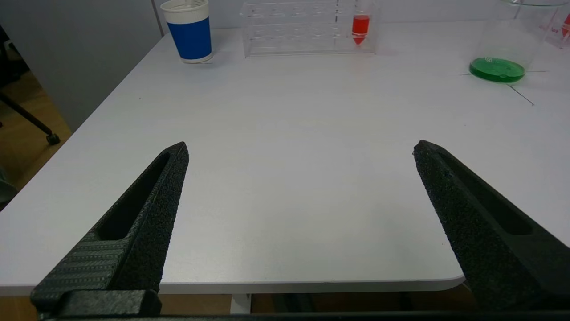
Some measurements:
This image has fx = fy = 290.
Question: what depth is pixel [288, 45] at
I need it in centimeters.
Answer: 53.3 cm

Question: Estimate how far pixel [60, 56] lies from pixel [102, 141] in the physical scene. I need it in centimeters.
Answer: 69.4 cm

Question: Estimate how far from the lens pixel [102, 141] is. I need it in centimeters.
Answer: 35.2 cm

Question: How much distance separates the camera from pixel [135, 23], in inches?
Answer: 29.0 in

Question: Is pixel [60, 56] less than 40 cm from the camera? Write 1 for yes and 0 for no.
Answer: 0

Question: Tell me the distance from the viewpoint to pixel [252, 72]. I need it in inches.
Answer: 18.5 in

